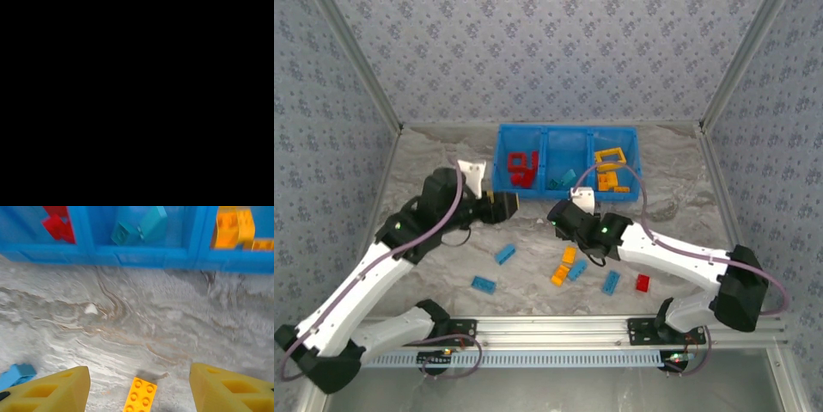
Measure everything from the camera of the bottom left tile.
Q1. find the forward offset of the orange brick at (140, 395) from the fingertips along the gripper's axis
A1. Around 7.6 cm

